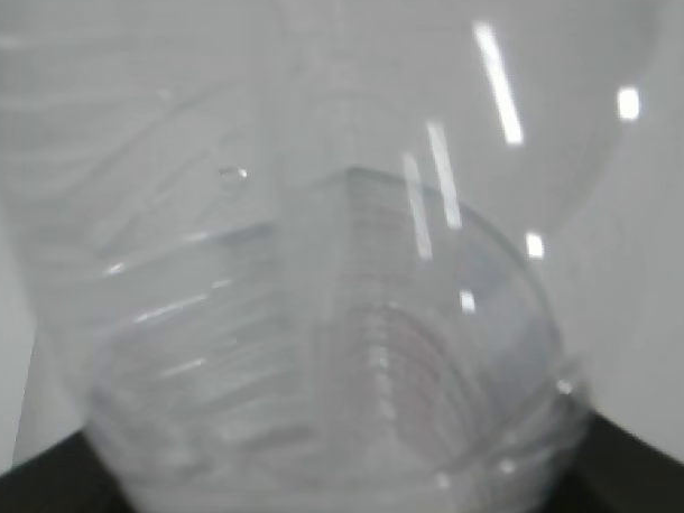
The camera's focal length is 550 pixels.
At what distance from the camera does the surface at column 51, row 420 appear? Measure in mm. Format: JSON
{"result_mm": 375}
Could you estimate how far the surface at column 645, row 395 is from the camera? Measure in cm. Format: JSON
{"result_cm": 31}
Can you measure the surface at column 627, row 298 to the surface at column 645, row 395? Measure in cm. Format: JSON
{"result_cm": 6}
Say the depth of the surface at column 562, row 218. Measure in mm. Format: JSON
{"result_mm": 355}
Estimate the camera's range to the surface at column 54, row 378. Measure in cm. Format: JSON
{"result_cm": 39}
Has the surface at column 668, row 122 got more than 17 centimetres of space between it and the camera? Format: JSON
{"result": true}
